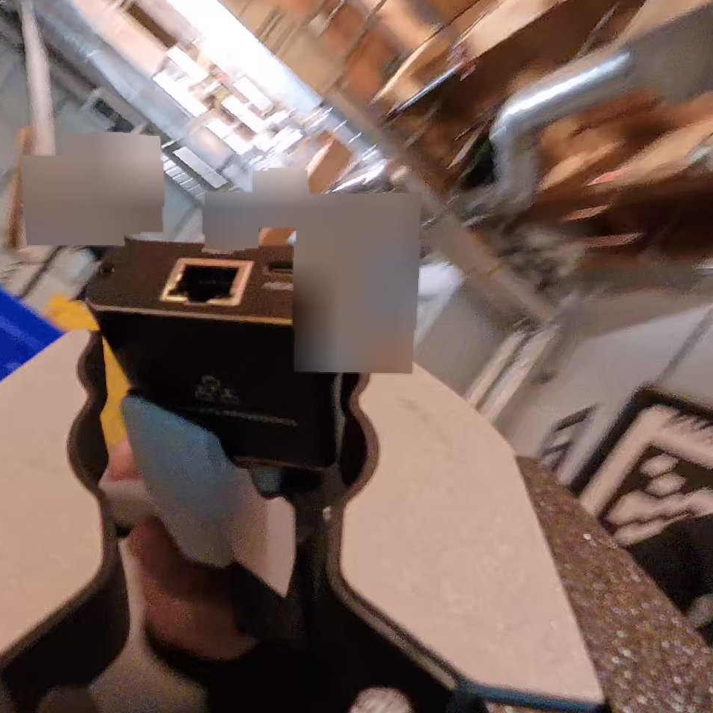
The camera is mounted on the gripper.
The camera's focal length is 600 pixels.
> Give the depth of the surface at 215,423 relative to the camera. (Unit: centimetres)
14.2 centimetres
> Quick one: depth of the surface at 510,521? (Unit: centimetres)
8.5 centimetres
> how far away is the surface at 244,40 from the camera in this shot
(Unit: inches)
140.5 inches
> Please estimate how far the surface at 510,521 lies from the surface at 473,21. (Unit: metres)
3.856 metres
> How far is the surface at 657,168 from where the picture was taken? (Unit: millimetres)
3193 millimetres
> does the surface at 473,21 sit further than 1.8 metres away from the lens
yes
